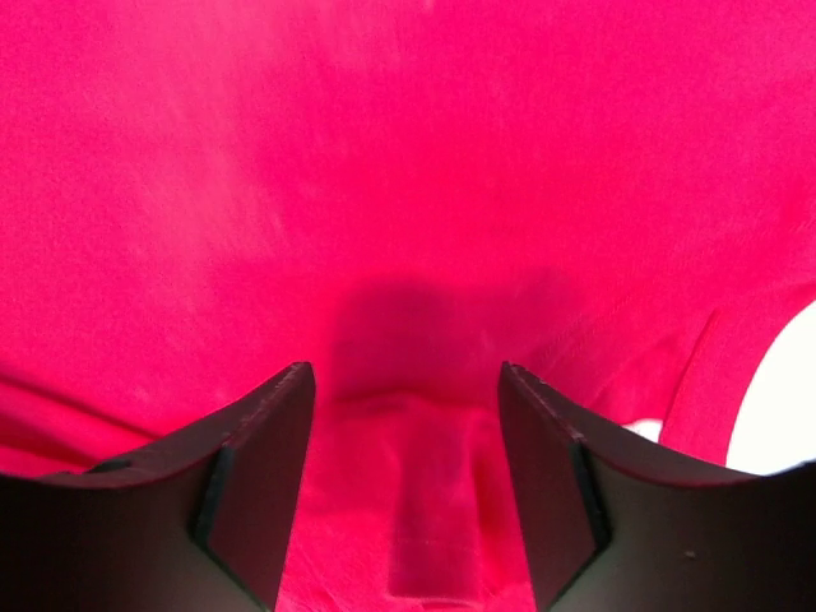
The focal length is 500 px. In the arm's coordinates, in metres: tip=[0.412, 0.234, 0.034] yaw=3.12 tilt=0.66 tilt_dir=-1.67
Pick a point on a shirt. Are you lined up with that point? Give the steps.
Shirt: at (383, 166)
Spot straight below the gripper: (400, 350)
Error right in the image ≈ -0.005 m
Error up in the image ≈ 0.061 m
Image right, in the arm's axes = (cos(yaw), sin(yaw)) = (cos(3.12), sin(3.12)) = (-1.000, 0.022)
Image up, in the arm's axes = (-sin(yaw), cos(yaw)) = (-0.022, -1.000)
Move = error right × image right + error up × image up = -0.005 × (-1.000, 0.022) + 0.061 × (-0.022, -1.000) = (0.004, -0.061) m
Target = tip + move = (0.412, 0.234) + (0.004, -0.061) = (0.416, 0.173) m
Length of the move = √(0.004² + (-0.061)²) = 0.061 m
Lined up (within 0.02 m)? 0.061 ≥ 0.02, so no
